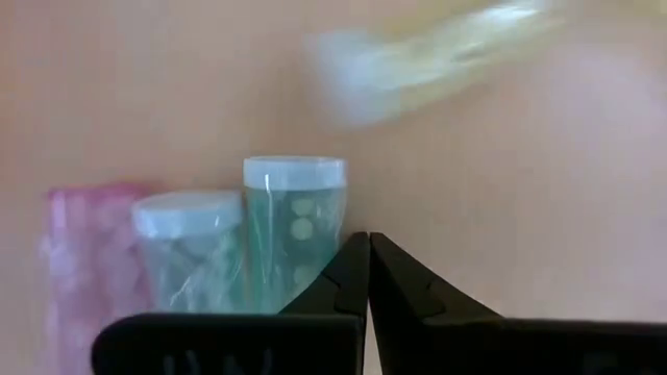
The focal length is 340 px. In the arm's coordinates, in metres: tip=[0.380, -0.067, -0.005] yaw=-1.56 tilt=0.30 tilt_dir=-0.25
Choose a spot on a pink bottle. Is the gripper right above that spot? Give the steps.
Pink bottle: at (98, 280)
Going straight down, the gripper lands at: (366, 247)
Offset right in the image ≈ -0.082 m
Offset up in the image ≈ -0.006 m
Image right, in the arm's axes = (cos(yaw), sin(yaw)) = (cos(-1.56), sin(-1.56)) = (0.011, -1.000)
Image up, in the arm's axes = (-sin(yaw), cos(yaw)) = (1.000, 0.011)
Move = offset right * image right + offset up * image up = -0.082 * (0.011, -1.000) + (-0.006) * (1.000, 0.011) = (-0.007, 0.082) m
Target = tip + move = (0.380, -0.067) + (-0.007, 0.082) = (0.373, 0.015) m
Distance to move = sqrt((-0.007)^2 + 0.082^2) = 0.082 m
Lined up (within 0.02 m)? 0.082 >= 0.02, so no
